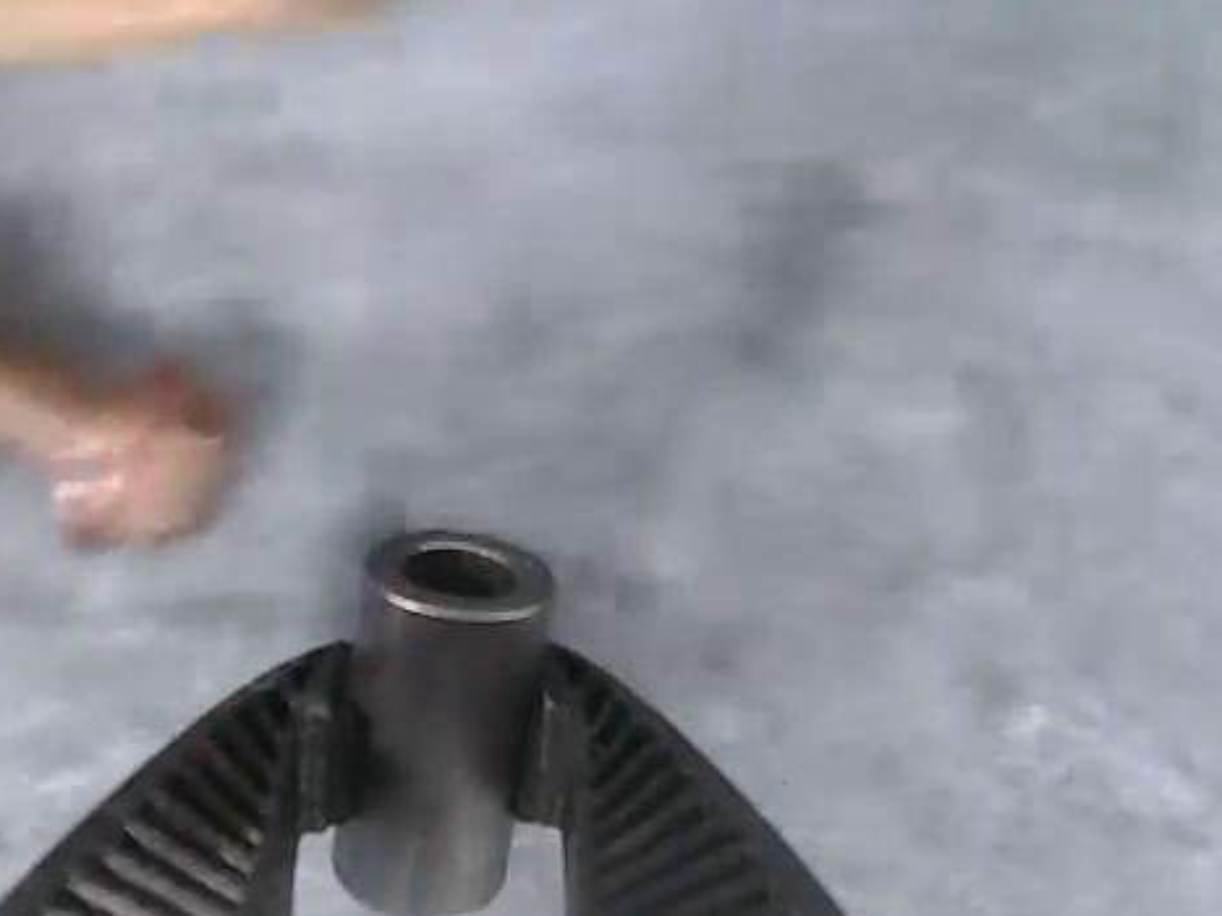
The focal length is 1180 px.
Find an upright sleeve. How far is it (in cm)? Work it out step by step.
Position in the image: (451, 624)
Endpoints: (362, 715), (526, 737)
Size in the image = sqrt((526 - 362)^2 + (737 - 715)^2) = 165 px
True size ≈ 1.6 cm
Depth = focal length * true size / size in the image = 1180 * 1.6 / 165 = 11.4 cm
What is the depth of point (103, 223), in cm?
12.1
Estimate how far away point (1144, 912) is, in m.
0.143
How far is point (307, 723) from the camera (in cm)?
11.2
